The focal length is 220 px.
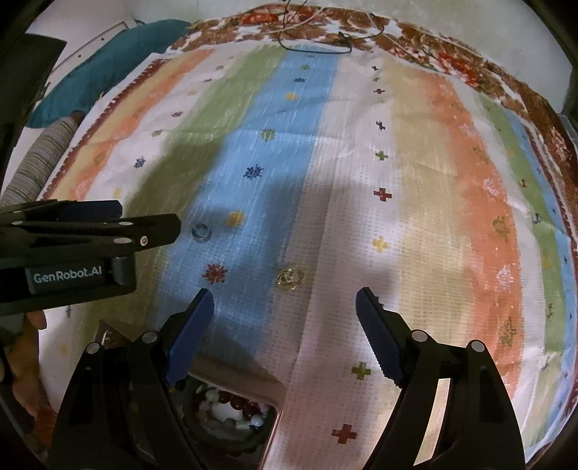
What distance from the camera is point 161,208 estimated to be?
8.74 inches

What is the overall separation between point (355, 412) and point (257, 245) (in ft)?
0.560

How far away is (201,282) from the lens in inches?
7.38

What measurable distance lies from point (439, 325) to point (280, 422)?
0.160m

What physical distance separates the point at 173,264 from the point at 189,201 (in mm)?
73

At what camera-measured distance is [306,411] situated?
0.135m

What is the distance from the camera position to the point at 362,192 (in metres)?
0.216

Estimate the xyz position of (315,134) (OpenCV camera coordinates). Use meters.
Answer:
(0.034, -0.125, 0.253)

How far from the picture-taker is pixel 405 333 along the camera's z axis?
76 millimetres

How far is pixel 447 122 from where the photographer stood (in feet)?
0.897

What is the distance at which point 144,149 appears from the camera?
26.9 centimetres

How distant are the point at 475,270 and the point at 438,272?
0.057 m

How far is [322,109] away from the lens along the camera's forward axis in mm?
275

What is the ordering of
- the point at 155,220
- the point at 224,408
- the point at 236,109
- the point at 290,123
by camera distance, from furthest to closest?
the point at 236,109 > the point at 290,123 > the point at 224,408 > the point at 155,220

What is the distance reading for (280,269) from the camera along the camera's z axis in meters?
0.190

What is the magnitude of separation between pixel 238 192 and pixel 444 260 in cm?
22.5

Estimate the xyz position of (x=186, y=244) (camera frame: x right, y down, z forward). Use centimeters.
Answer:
(-10.1, 0.8, 20.3)

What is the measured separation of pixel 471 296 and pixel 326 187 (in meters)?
0.194

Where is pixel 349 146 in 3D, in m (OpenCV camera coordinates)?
(0.072, -0.106, 0.242)

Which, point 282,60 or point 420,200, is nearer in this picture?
point 420,200

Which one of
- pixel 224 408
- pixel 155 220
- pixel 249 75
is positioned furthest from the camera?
pixel 249 75

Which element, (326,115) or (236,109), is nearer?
(326,115)

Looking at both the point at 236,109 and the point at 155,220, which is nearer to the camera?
the point at 155,220
